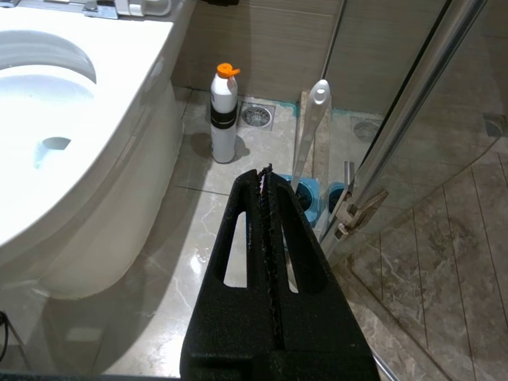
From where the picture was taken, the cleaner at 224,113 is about 0.79 metres away.
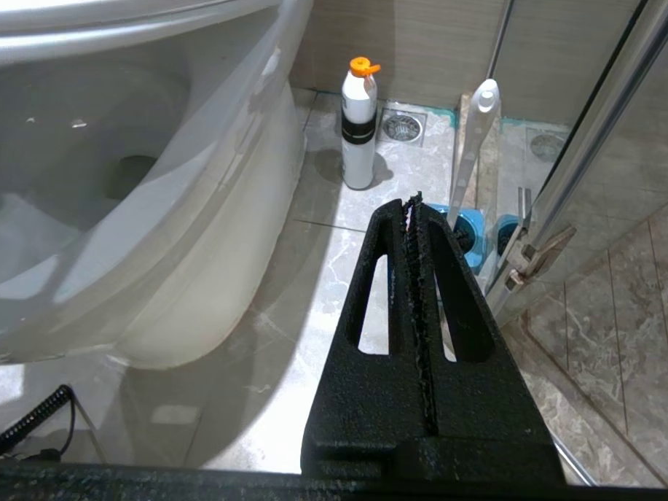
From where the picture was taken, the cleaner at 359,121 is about 0.78 metres away.
